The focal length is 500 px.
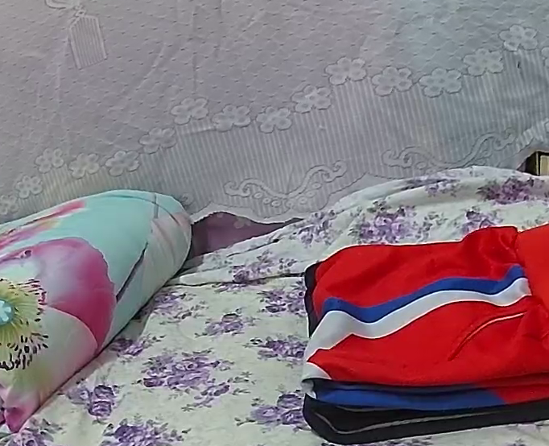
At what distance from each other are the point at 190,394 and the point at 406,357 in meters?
0.170

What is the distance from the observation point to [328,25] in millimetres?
624

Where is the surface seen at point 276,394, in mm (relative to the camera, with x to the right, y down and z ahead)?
(1, 126, 350)

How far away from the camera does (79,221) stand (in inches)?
21.17

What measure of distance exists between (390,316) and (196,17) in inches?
20.02

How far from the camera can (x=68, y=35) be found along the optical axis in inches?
26.18

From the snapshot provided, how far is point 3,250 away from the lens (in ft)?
1.580

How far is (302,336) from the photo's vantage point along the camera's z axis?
0.445 metres

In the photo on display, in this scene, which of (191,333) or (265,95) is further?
(265,95)

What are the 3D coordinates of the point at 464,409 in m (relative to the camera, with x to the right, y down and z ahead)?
(0.119, 0.112, 0.275)

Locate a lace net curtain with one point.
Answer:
(258, 16)

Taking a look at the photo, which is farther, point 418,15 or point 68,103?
point 68,103

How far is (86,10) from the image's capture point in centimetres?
65.8

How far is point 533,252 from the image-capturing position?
0.357 metres

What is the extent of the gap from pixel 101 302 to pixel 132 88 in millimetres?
359

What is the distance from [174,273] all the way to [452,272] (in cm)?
38.5

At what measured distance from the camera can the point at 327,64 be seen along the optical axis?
0.634 m

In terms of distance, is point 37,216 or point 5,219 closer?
point 37,216
